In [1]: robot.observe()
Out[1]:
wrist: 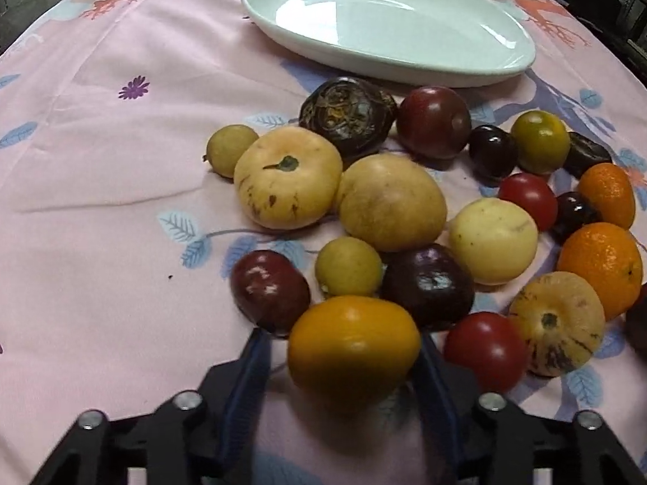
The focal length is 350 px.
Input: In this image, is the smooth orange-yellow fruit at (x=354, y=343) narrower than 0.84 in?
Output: No
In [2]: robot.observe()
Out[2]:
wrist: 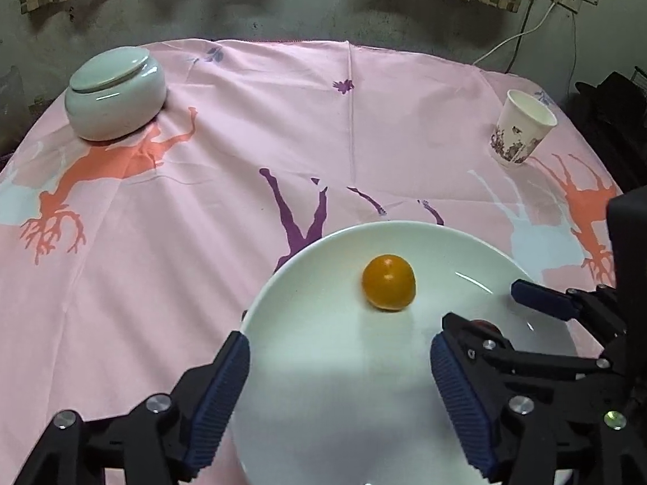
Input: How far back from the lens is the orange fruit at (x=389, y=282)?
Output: 9.2 in
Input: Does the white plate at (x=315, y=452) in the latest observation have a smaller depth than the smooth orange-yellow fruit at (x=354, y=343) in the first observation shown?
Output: No
